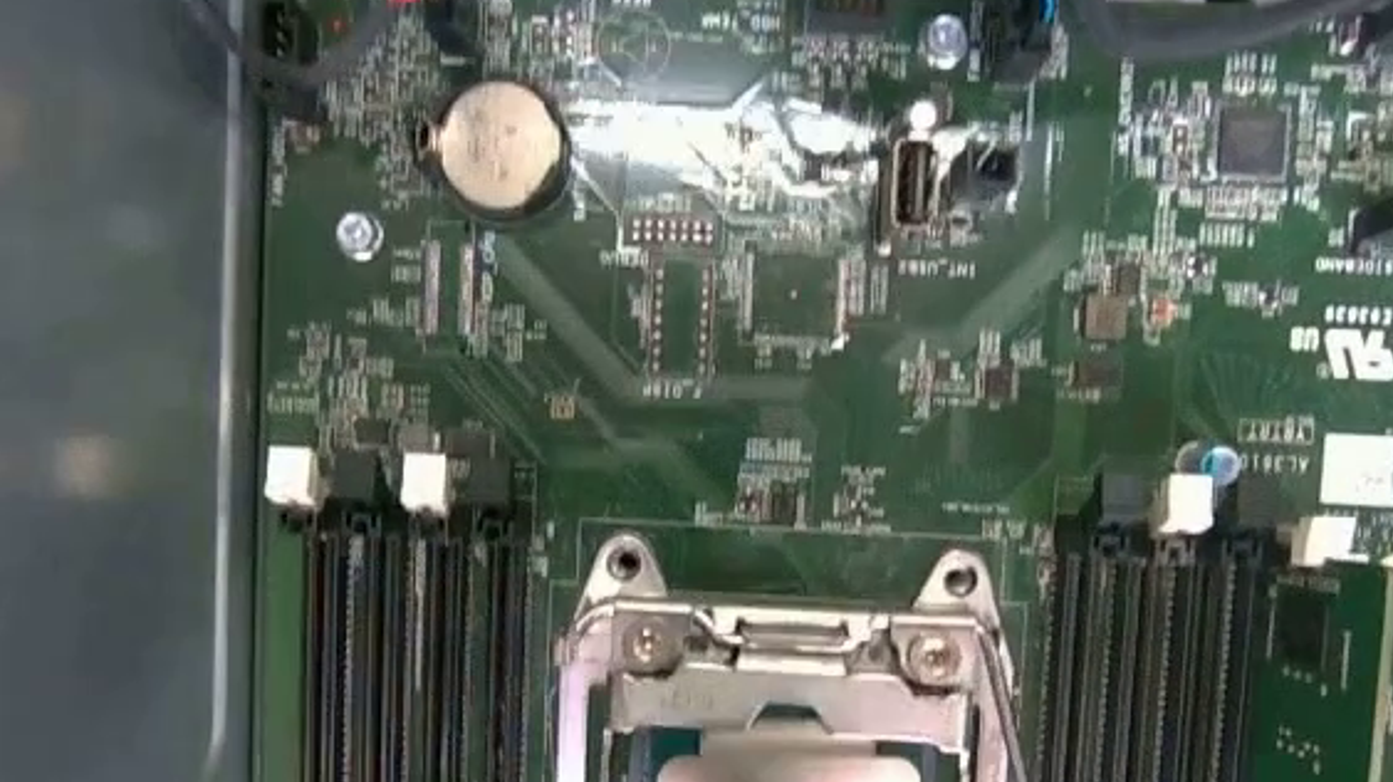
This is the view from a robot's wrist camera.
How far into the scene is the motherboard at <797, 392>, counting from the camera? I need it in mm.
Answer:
From the viewpoint of this photo, the motherboard at <797, 392> is 166 mm away.
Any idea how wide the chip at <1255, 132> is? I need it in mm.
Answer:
A grasp on the chip at <1255, 132> requires a jaw opening of about 12 mm.
